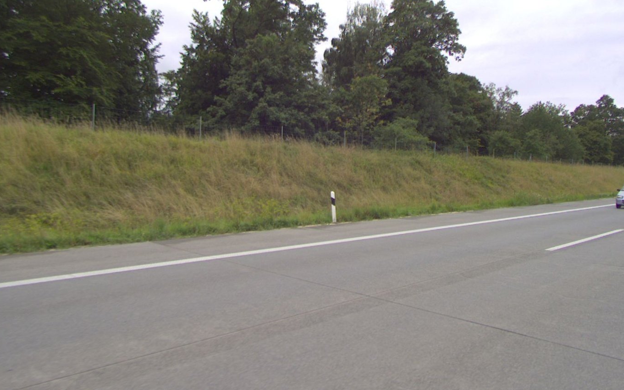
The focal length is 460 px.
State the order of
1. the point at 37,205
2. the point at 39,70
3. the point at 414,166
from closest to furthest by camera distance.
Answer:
the point at 37,205, the point at 414,166, the point at 39,70

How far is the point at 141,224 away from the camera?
14.0 metres

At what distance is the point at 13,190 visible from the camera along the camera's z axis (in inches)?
519

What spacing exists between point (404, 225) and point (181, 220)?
6.70 m

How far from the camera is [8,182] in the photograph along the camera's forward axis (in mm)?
13461

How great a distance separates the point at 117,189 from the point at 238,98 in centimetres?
1801

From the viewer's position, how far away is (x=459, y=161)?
116ft

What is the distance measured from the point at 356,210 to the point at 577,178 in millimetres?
40869

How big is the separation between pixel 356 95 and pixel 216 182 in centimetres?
2180

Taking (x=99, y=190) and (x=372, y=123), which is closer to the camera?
(x=99, y=190)

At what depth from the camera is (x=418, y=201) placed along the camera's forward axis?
83.1 ft

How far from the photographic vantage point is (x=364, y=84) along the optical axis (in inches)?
1423

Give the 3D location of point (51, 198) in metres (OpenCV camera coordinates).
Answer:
(-8.13, 0.12, 13.98)

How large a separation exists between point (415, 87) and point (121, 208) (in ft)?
126

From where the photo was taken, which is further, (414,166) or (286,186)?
(414,166)

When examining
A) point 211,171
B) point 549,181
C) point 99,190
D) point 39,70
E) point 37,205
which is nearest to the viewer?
point 37,205

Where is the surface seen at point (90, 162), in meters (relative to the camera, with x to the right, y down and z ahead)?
(-7.82, -1.10, 15.81)

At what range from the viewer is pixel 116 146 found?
17337 mm

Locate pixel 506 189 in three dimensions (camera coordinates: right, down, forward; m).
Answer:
(14.05, -0.40, 33.46)

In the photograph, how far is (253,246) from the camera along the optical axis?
385 inches

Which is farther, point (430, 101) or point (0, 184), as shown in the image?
point (430, 101)

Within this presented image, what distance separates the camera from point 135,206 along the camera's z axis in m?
15.0

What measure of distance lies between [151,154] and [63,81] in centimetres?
2453
